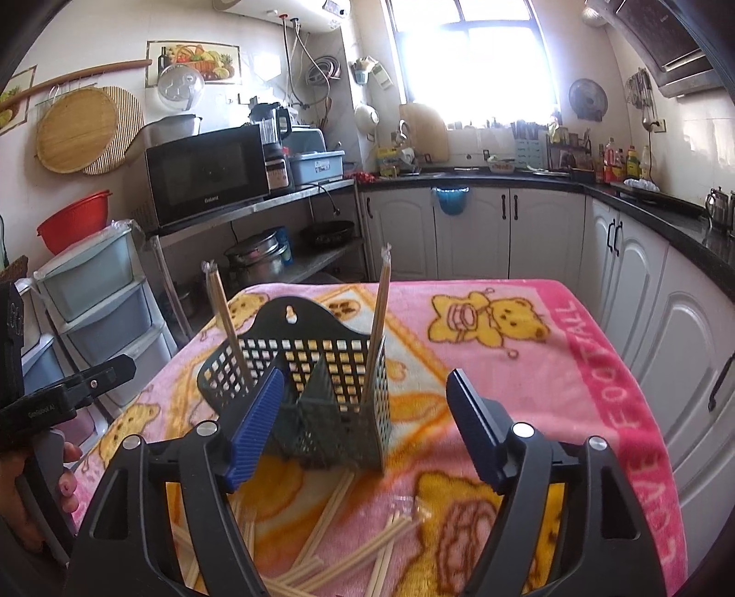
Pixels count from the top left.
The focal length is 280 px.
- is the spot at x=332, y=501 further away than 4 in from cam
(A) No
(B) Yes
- B
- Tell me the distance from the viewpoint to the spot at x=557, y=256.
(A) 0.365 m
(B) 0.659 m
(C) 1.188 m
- C
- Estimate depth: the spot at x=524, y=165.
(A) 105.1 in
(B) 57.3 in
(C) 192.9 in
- B
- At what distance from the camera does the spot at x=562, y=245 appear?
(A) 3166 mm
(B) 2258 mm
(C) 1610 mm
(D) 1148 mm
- D
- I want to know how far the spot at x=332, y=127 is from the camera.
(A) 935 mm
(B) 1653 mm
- B
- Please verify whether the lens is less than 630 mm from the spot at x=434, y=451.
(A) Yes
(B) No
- A
